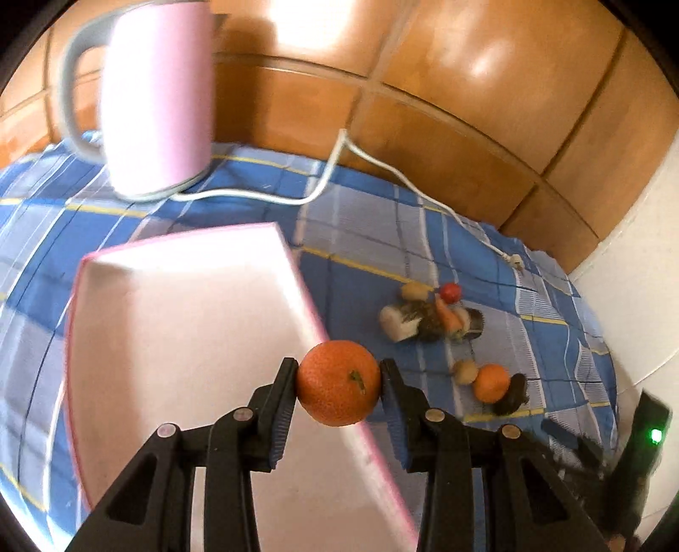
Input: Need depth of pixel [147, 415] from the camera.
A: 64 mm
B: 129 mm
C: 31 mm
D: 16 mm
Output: B
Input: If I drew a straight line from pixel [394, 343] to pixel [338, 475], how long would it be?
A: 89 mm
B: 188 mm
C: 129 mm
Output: C
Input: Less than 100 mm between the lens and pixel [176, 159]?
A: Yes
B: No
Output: B
